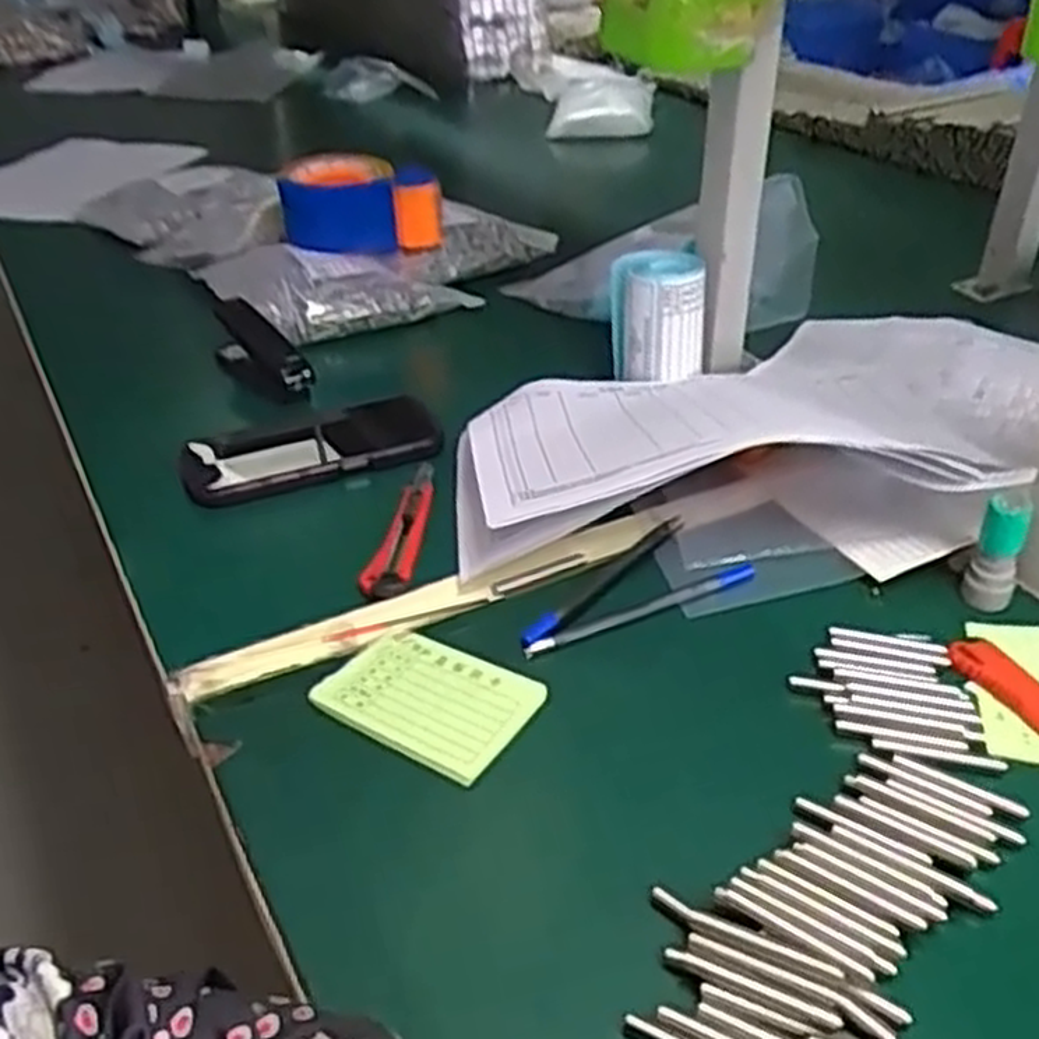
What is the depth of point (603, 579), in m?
0.591
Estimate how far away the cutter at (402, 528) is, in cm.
63.4
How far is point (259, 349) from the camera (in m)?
0.796
